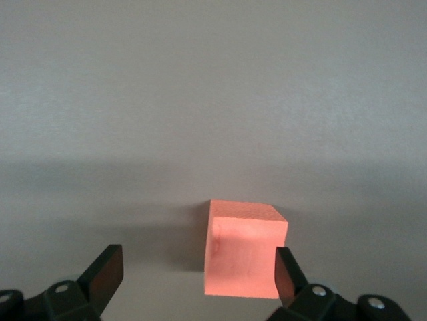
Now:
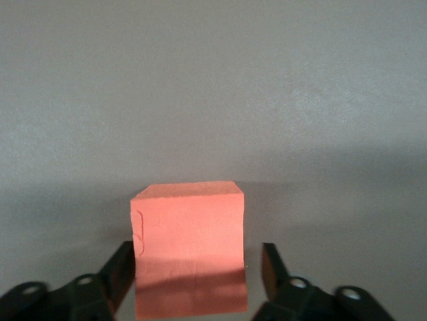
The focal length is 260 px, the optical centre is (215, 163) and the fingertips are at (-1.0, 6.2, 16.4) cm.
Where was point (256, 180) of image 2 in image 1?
[288, 206]
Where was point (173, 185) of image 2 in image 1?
[229, 203]
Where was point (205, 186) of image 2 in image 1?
[253, 208]
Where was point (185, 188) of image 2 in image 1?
[240, 207]
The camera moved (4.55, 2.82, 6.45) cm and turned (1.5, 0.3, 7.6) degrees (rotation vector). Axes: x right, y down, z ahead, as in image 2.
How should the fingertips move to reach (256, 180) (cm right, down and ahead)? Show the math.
In image 1: (288, 206)
Lens distortion: small
Corrected for the turn = (288, 206) rotated by (-1.5, -0.3, -7.6) degrees = (292, 203)
Disparity in x = 292 - 256 = 36 px
Pixels from centre = 292 - 215 = 77 px
Depth = (focal length * move right - pixels from centre * move ahead) / disparity = (260 * 4.55 - 77 * 6.45) / 36 = (1183 - 496.65) / 36 = 686.35 / 36 = 19.1 cm
Right of the camera = (x - centre x) * depth / focal length = (256 - 215) * 19.1 / 260 = 3.0 cm
Down from the camera = (y - centre y) * depth / focal length = (180 - 163) * 19.1 / 260 = 1.2 cm
From the fingertips = (right, down, depth) - fingertips = (3.0, 1.2, 19.1) - (-1.0, 6.2, 16.4) = (4.0, -5.0, 2.7) cm
Between the fingers? no
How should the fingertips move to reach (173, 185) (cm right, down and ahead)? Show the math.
In image 1: (229, 203)
Lens distortion: small
Corrected for the turn = (229, 203) rotated by (-1.5, -0.3, -7.6) degrees = (233, 208)
Disparity in x = 233 - 173 = 60 px
Pixels from centre = 233 - 215 = 18 px
Depth = (focal length * move right - pixels from centre * move ahead) / disparity = (260 * 4.55 - 18 * 6.45) / 60 = (1183 - 116.1) / 60 = 1066.9 / 60 = 17.8 cm
Right of the camera = (x - centre x) * depth / focal length = (173 - 215) * 17.8 / 260 = -2.9 cm
Down from the camera = (y - centre y) * depth / focal length = (185 - 163) * 17.8 / 260 = 1.5 cm
From the fingertips = (right, down, depth) - fingertips = (-2.9, 1.5, 17.8) - (-1.0, 6.2, 16.4) = (-1.9, -4.7, 1.4) cm
Between the fingers? no
